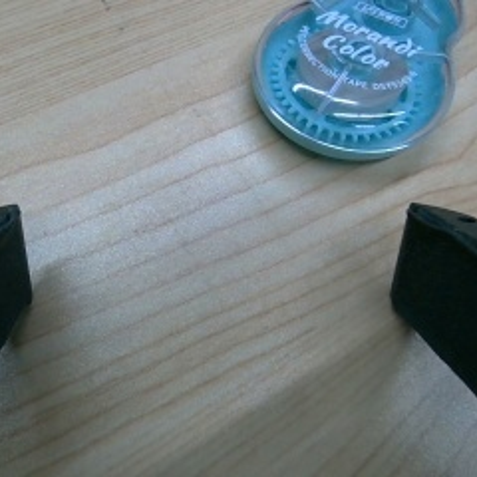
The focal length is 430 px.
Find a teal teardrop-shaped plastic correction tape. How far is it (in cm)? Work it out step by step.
Pixel: (354, 84)
Edge pixels: (253, 80), (452, 80)
Apparent span = 452 - 253 = 199 px
Physical span ≈ 4.9 cm
Distance from the camera = focal length × physical span / apparent span = 430 × 4.9 / 199 = 10.6 cm
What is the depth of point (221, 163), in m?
0.11
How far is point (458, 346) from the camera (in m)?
0.07
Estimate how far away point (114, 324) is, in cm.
9.4
